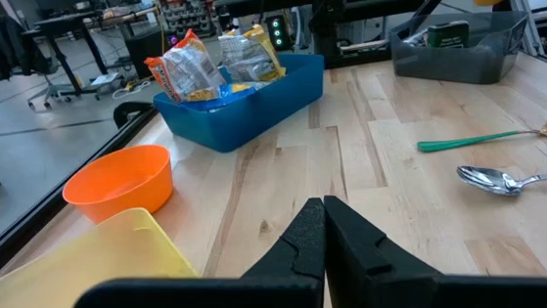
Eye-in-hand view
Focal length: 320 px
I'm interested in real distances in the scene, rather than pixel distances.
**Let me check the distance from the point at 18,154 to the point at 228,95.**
My estimate is 347.8cm.

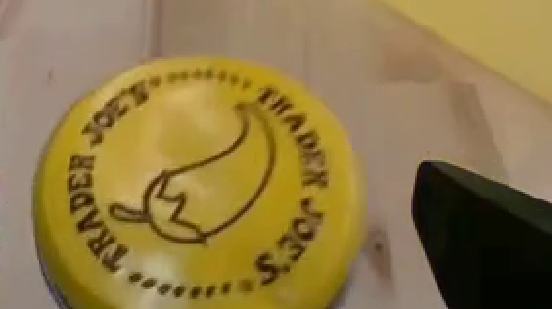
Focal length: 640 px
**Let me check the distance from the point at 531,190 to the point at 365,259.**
My estimate is 6.4cm.

